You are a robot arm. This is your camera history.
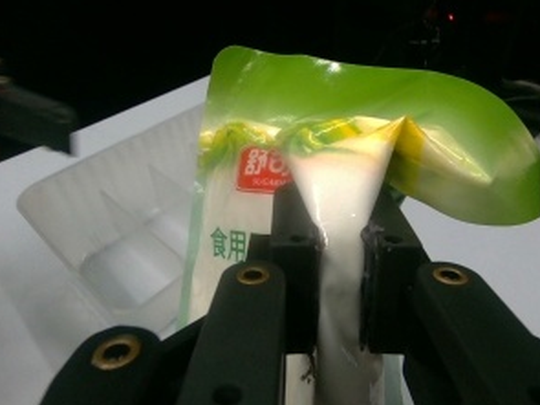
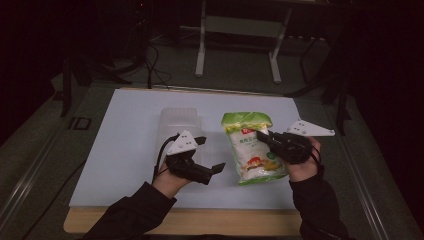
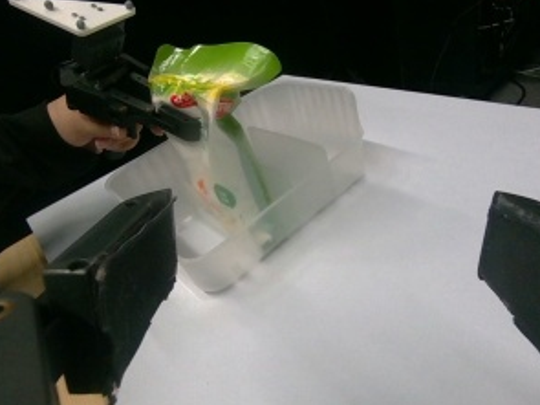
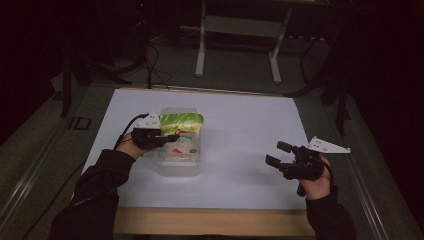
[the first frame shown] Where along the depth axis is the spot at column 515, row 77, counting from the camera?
190.4 centimeters

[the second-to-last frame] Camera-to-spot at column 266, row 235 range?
35.6 centimeters

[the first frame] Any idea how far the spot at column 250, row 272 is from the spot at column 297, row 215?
2.3 centimeters

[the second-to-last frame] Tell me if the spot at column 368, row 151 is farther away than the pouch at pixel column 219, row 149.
Yes

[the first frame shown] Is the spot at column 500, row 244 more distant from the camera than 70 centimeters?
No

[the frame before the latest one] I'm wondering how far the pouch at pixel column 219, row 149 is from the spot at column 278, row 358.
16.8 centimeters

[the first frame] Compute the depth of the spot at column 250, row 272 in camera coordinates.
7.3 centimeters

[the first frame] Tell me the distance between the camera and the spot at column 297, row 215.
9.1 centimeters

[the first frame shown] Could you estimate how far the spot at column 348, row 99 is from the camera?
12.7 centimeters

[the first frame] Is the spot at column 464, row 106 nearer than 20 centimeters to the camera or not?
Yes

